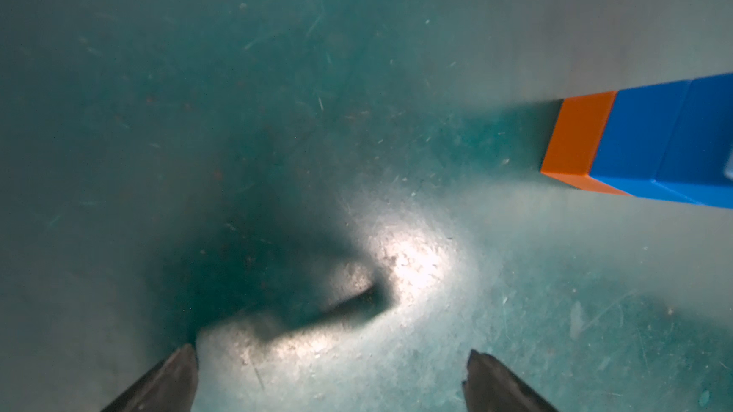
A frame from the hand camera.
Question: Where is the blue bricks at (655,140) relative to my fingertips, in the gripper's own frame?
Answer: right: 0.105 metres, then up: 0.066 metres, then forward: 0.029 metres

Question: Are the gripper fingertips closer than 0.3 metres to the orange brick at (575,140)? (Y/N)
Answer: Y

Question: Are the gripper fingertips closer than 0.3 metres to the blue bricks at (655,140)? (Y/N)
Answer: Y

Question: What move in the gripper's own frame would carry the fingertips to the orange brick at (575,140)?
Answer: right: 0.097 metres, then up: 0.060 metres, then forward: 0.050 metres

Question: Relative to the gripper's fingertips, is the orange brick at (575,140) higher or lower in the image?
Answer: higher

